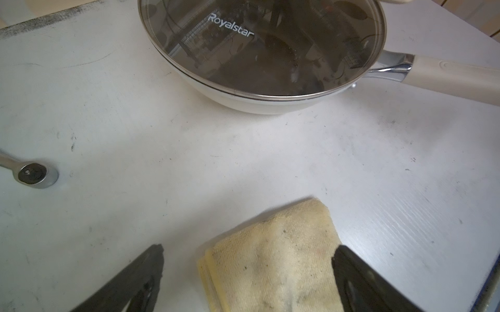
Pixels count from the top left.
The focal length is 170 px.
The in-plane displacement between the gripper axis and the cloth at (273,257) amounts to 2 cm right and 8 cm down.
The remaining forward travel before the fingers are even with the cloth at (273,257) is 5 cm.
